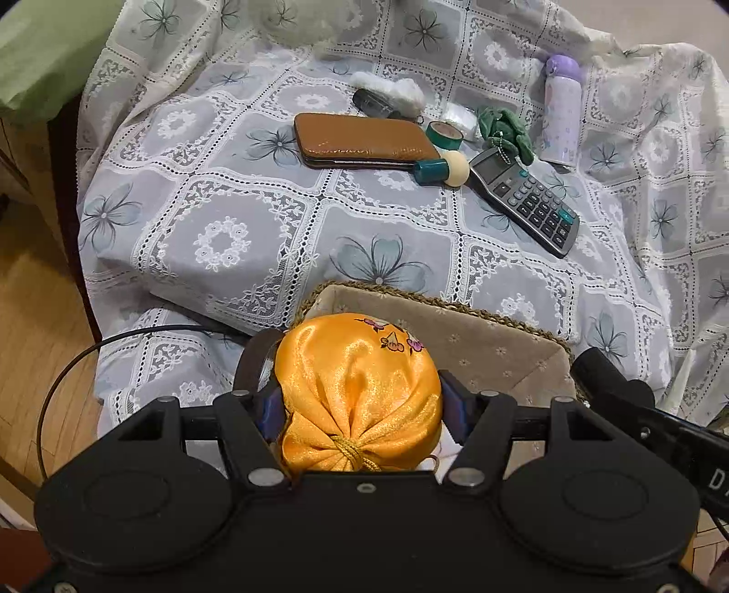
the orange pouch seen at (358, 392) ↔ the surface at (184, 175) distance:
24.8 centimeters.
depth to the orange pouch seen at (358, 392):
11.3 centimeters.
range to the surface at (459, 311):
24.4 centimeters.
